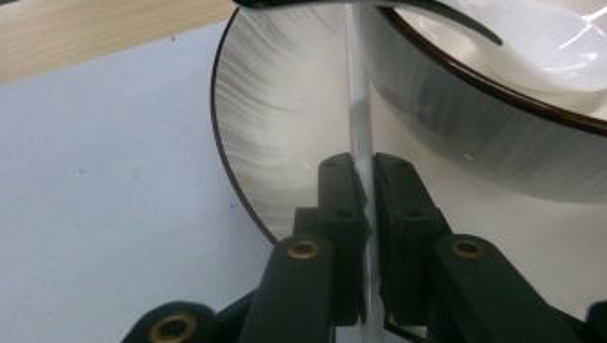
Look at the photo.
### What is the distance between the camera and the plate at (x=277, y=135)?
139mm

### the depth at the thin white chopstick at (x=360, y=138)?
106mm

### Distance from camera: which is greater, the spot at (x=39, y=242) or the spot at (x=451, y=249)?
the spot at (x=39, y=242)

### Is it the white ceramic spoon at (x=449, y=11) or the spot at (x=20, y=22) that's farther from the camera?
the spot at (x=20, y=22)

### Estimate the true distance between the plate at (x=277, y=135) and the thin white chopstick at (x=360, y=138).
41mm

